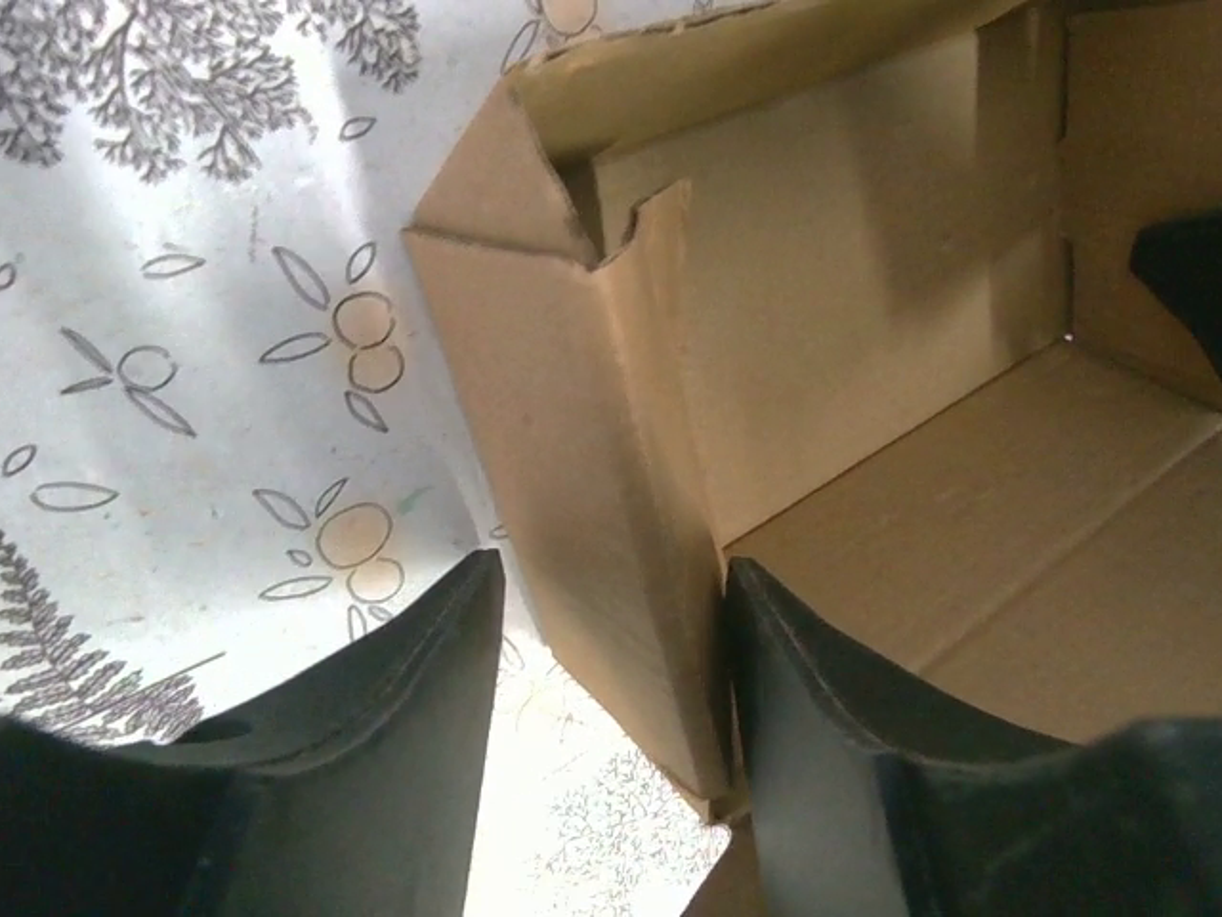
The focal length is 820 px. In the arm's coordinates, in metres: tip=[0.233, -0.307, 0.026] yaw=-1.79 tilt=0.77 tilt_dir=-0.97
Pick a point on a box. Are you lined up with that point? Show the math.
Box: at (820, 358)
Spot straight below the gripper: (566, 534)
Offset right in the picture ≈ 0.066 m
Offset up in the picture ≈ 0.029 m
Picture right, in the arm's axes = (cos(yaw), sin(yaw)) = (cos(-1.79), sin(-1.79)) = (-0.217, -0.976)
Picture up, in the arm's axes = (-sin(yaw), cos(yaw)) = (0.976, -0.217)
Move = offset right · picture right + offset up · picture up = 0.066 · (-0.217, -0.976) + 0.029 · (0.976, -0.217) = (0.014, -0.071) m
Target = tip + move = (0.233, -0.307) + (0.014, -0.071) = (0.247, -0.378) m
Distance to move = √(0.014² + (-0.071)²) = 0.072 m
Lined up (within 0.02 m)? 0.072 ≥ 0.02, so no
